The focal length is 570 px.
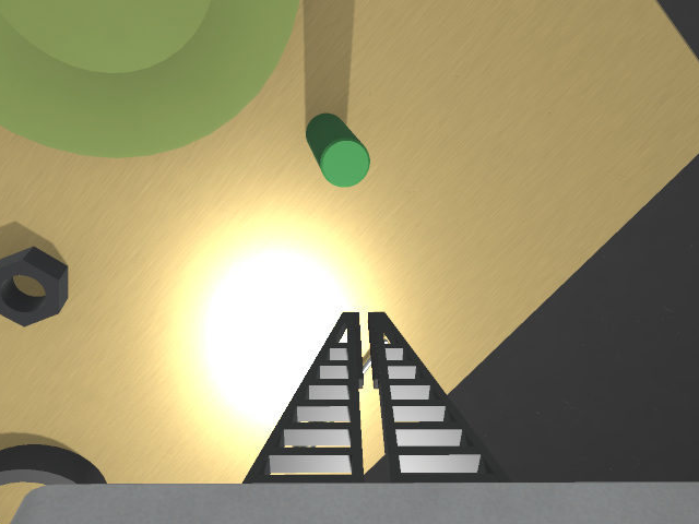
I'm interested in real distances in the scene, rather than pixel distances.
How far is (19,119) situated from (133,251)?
0.315 ft

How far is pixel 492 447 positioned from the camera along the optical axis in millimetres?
1381

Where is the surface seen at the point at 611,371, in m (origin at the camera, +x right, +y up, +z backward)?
(0.614, -0.258, -1.347)

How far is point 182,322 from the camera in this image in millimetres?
377

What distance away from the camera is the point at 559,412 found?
137.2 centimetres

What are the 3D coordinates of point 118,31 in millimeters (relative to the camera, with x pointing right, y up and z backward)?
(-121, 121, -298)

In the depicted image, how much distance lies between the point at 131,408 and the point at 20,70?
22.8cm

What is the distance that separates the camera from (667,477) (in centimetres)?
153.5

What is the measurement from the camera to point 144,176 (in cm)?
33.4

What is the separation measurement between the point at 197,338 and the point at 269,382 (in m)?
0.062

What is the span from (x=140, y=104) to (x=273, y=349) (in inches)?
7.18

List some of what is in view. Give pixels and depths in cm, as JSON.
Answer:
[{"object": "nut", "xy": [23, 302], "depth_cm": 34.2}, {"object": "cylinder", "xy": [338, 151], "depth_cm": 27.4}]

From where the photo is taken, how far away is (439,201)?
373mm

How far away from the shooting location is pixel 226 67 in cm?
30.8

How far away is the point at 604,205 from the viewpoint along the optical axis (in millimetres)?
396
